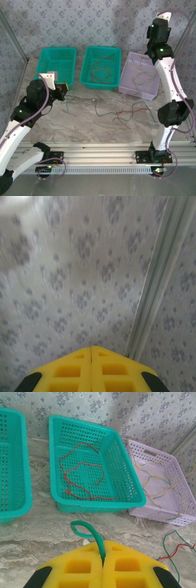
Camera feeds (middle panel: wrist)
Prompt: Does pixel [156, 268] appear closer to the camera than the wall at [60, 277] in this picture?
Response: No

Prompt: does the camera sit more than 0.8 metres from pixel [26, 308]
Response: No

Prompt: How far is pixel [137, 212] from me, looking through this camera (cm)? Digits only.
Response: 32

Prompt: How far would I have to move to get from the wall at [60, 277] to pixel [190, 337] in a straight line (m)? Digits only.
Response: 0.33

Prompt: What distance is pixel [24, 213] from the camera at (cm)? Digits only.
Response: 24

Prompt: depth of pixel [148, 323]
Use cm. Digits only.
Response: 50

